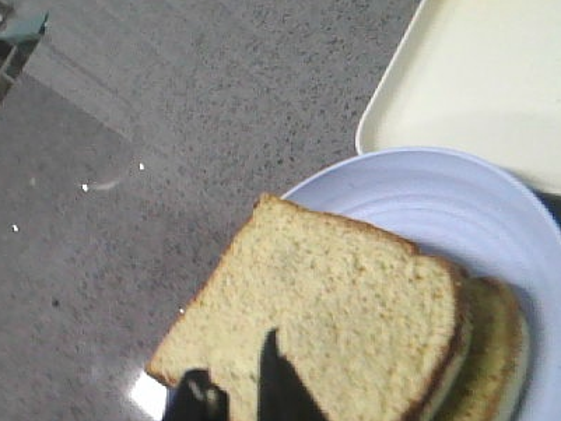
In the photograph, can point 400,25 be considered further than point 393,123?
Yes

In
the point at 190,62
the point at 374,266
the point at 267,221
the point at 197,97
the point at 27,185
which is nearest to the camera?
the point at 374,266

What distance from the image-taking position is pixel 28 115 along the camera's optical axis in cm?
83.8

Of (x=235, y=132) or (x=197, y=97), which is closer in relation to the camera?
(x=235, y=132)

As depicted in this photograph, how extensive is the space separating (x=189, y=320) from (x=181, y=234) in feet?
0.486

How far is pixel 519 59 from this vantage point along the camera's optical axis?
365 mm

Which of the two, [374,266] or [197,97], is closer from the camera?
[374,266]

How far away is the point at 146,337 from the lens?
454mm

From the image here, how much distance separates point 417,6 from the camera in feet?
1.443

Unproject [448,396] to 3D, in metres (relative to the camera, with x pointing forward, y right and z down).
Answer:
(0.276, 0.066, 0.073)

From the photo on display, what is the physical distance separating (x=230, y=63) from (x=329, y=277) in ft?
0.987

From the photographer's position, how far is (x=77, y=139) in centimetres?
69.2

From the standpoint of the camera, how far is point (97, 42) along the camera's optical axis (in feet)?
2.607

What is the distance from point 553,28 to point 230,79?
0.842 feet

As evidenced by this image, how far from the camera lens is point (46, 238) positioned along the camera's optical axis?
0.628 m

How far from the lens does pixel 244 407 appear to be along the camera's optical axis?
11.61 inches

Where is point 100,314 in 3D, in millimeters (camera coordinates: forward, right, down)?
(505, -135, 77)

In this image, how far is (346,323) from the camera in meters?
0.289

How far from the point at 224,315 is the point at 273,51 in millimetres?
259

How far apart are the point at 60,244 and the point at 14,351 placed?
0.333 ft

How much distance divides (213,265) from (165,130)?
17.4 centimetres

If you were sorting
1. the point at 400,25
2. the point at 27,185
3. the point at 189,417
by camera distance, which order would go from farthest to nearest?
1. the point at 27,185
2. the point at 400,25
3. the point at 189,417

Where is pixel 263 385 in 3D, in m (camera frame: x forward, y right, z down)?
(0.103, -0.003, 0.026)
